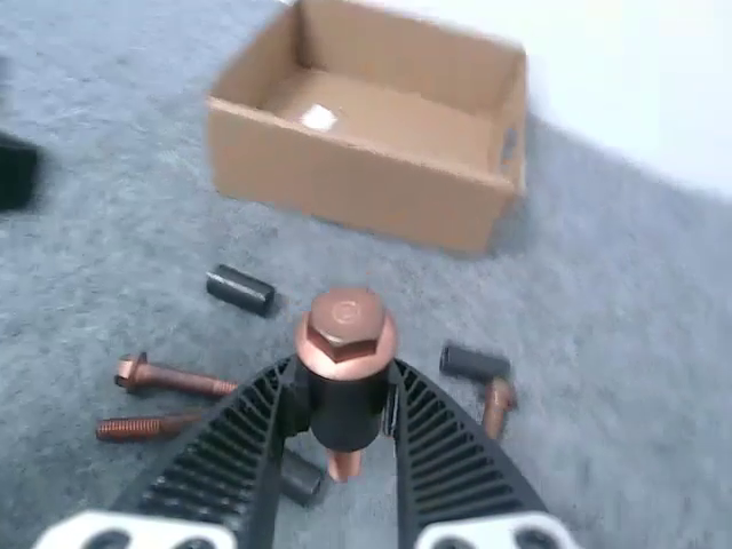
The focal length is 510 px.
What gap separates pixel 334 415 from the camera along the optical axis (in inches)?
4.61

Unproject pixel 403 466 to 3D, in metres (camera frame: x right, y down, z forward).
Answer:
(0.005, 0.034, 0.093)

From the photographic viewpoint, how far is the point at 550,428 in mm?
278

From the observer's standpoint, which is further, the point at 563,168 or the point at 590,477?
the point at 563,168

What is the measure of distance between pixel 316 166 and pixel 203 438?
0.764ft

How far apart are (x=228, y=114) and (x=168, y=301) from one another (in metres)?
0.110

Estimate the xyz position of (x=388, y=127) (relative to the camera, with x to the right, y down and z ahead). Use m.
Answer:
(0.009, -0.120, 0.419)

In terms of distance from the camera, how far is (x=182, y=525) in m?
0.073

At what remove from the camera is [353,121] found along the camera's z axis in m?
0.415

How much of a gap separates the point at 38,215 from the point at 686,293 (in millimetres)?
422

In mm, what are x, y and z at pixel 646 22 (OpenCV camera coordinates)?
(204, -191, 391)

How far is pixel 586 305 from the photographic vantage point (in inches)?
13.24

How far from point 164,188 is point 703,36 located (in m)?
0.399

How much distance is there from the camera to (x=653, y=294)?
0.354 metres

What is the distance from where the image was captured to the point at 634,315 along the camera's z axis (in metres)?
0.339

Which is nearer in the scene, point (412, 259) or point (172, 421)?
point (172, 421)

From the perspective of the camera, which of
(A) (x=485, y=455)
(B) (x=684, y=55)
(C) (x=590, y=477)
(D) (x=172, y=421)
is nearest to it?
(A) (x=485, y=455)

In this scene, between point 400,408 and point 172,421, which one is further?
point 172,421

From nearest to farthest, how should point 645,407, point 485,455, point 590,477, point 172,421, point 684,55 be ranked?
point 485,455 → point 172,421 → point 590,477 → point 645,407 → point 684,55

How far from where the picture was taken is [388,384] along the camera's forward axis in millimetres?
119

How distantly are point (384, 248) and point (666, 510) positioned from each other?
211 millimetres

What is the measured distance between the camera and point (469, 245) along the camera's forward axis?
0.328m

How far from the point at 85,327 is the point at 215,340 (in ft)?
0.215
